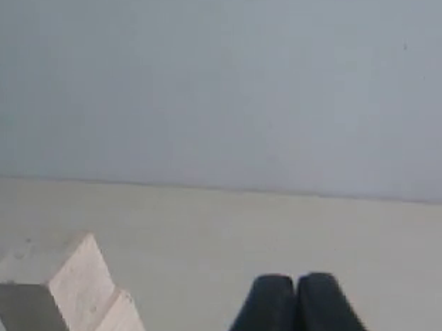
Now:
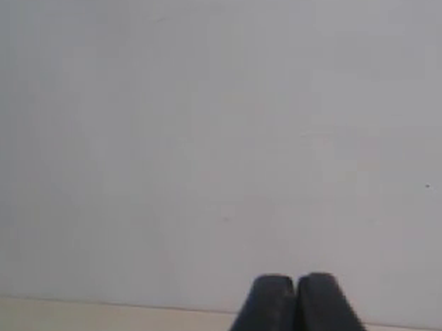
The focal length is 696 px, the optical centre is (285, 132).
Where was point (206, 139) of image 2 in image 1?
[163, 2]
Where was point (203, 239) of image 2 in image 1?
[166, 113]
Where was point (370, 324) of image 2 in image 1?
[344, 198]
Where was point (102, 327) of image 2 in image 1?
[65, 205]
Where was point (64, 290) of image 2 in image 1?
[23, 168]
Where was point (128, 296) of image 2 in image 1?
[91, 173]
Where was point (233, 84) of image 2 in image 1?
out of view
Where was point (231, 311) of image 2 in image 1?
[200, 188]
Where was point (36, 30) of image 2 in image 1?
out of view
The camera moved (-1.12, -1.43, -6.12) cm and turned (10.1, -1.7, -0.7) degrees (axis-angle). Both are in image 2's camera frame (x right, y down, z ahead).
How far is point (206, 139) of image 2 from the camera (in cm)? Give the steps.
In image 1: (163, 2)
Lens distortion: small
Corrected for the turn = (163, 2) rotated by (-10.1, 1.7, 0.7) degrees = (187, 125)
Parallax in x = 187 - 206 = -19 px
Pixels from centre = 187 - 285 = -98 px
Depth = (focal length * move right - pixels from centre * move ahead) / parallax = (696 * (-1.12) - (-98) * (-6.12)) / (-19) = (-779.52 - 599.76) / (-19) = -1379.28 / (-19) = 72.6 cm
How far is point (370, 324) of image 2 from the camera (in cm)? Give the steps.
In image 1: (344, 198)
Lens distortion: small
Corrected for the turn = (344, 198) rotated by (-10.1, 1.7, 0.7) degrees = (366, 327)
Parallax in x = 366 - 370 = -4 px, too small to triangulate
Estimated depth ~ 75.6 cm
